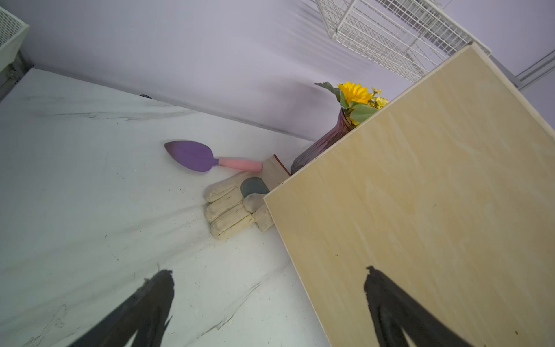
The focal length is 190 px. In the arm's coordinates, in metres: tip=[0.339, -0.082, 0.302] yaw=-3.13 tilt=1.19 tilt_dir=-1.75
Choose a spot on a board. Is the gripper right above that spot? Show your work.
Board: pixel (420, 210)
Where the gripper would land: (195, 319)
Gap right in the image ~ 0.169 m
Gap up in the image ~ 0.076 m
Image right, in the arm's axes = (cos(yaw), sin(yaw)) = (cos(-3.13), sin(-3.13)) = (-1.000, -0.012)
Image up, in the arm's axes = (-sin(yaw), cos(yaw)) = (0.012, -1.000)
Move = gap right * image right + gap up * image up = 0.169 * (-1.000, -0.012) + 0.076 * (0.012, -1.000) = (-0.168, -0.078) m
Target = tip + move = (0.339, -0.082) + (-0.168, -0.078) = (0.171, -0.160) m
Length of the move = sqrt((-0.168)**2 + (-0.078)**2) = 0.185 m
Lined up (within 0.02 m)? 0.185 >= 0.02, so no
